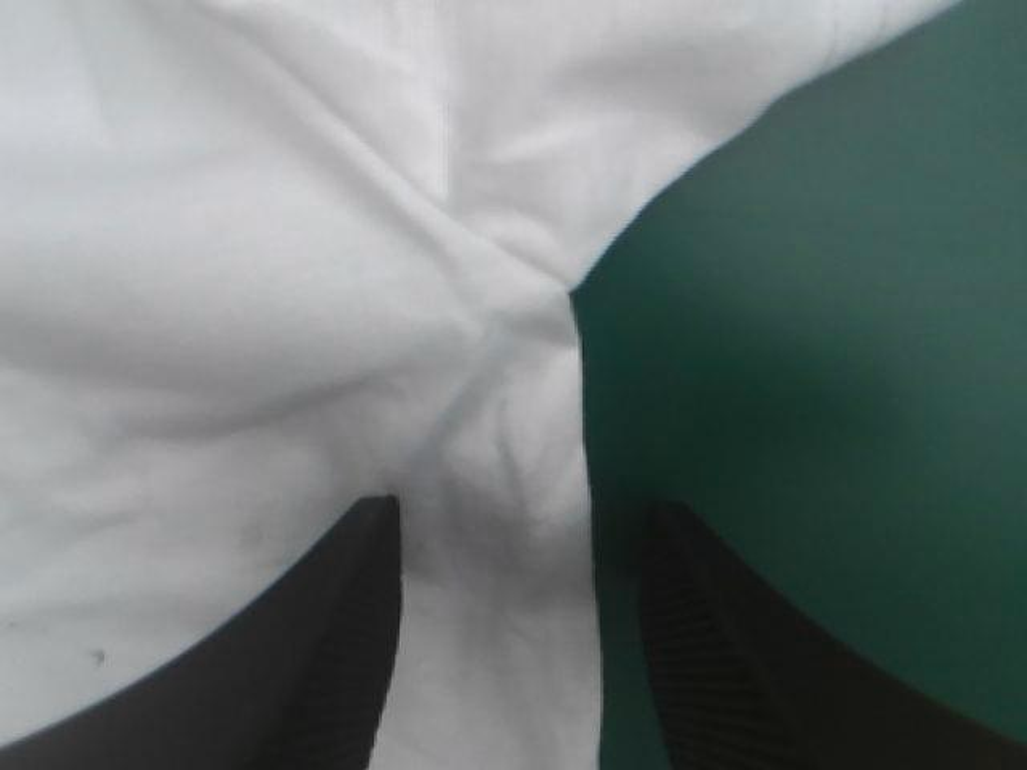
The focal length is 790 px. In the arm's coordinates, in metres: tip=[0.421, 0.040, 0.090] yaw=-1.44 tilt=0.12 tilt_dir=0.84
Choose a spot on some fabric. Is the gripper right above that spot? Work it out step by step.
Fabric: pixel (300, 225)
Spot straight below the gripper: (524, 530)
Gap right in the picture ≈ -0.033 m
Gap up in the picture ≈ 0.051 m
Picture right, in the arm's axes = (cos(yaw), sin(yaw)) = (cos(-1.44), sin(-1.44)) = (0.130, -0.991)
Picture up, in the arm's axes = (-sin(yaw), cos(yaw)) = (0.991, 0.130)
Move = gap right * picture right + gap up * picture up = -0.033 * (0.130, -0.991) + 0.051 * (0.991, 0.130) = (0.046, 0.039) m
Target = tip + move = (0.421, 0.040) + (0.046, 0.039) = (0.467, 0.079) m
Distance to move = sqrt(0.046^2 + 0.039^2) = 0.060 m
Lined up (within 0.02 m)? 0.060 >= 0.02, so no
